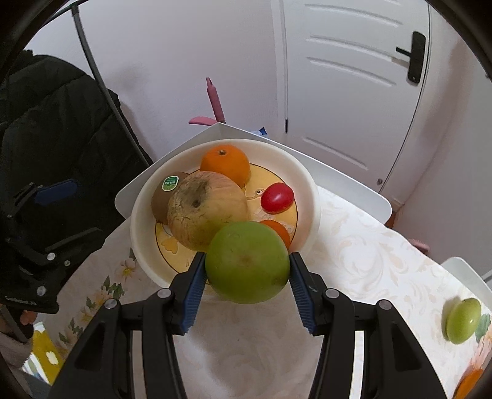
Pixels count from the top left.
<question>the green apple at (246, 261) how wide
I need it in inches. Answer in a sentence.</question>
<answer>In reality, the green apple at (246, 261) is 1.9 in wide.</answer>
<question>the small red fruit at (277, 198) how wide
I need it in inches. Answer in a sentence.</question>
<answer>In reality, the small red fruit at (277, 198) is 1.4 in wide.</answer>
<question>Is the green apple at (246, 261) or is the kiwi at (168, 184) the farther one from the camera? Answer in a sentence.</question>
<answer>Measured from the camera, the farther of the green apple at (246, 261) and the kiwi at (168, 184) is the kiwi.</answer>
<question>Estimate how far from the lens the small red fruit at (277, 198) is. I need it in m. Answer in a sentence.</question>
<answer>Relative to the camera, the small red fruit at (277, 198) sits at a depth of 0.183 m.</answer>
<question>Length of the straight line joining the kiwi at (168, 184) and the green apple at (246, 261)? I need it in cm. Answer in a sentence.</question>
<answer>Measured in 3D, the distance from the kiwi at (168, 184) to the green apple at (246, 261) is 13.5 cm.</answer>
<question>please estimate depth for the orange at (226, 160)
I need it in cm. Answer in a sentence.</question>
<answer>The orange at (226, 160) appears at a camera distance of 19.4 cm.</answer>
